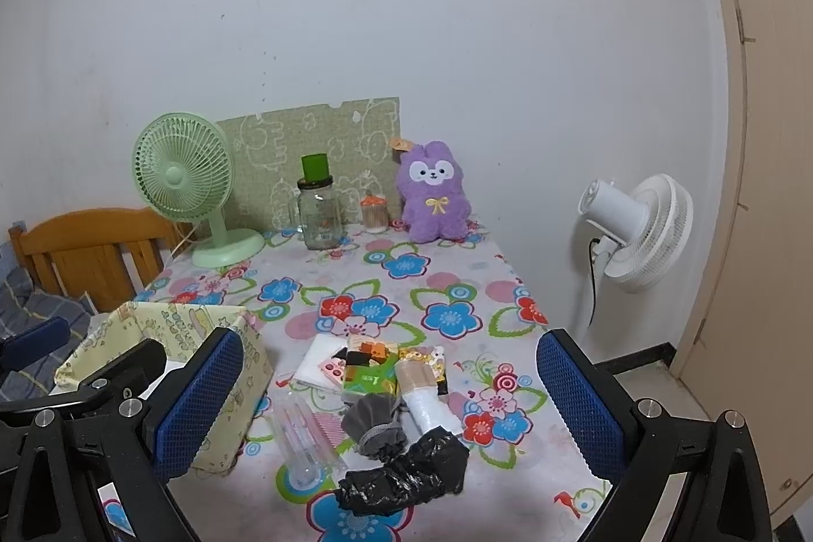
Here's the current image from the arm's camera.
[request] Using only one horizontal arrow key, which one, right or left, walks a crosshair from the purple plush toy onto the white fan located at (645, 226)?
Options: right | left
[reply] right
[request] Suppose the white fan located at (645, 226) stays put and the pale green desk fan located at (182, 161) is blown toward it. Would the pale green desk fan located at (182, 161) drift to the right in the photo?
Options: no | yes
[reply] yes
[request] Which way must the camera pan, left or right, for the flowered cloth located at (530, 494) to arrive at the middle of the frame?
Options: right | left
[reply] right
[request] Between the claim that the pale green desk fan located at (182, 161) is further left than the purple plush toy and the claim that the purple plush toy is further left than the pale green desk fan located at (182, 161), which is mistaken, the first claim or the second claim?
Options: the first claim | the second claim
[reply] the second claim
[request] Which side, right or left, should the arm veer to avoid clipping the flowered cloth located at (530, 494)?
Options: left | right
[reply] left
